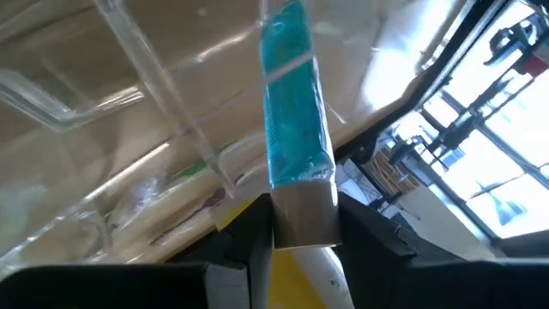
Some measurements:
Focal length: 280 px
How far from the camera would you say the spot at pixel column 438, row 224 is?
About 399.5 centimetres.

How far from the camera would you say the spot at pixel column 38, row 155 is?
About 13.3 centimetres.

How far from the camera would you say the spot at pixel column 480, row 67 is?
About 281.4 centimetres.

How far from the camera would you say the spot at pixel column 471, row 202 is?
About 409.6 centimetres.

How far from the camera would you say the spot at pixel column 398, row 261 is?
About 5.8 centimetres.

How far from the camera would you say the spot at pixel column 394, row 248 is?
About 6.3 centimetres.

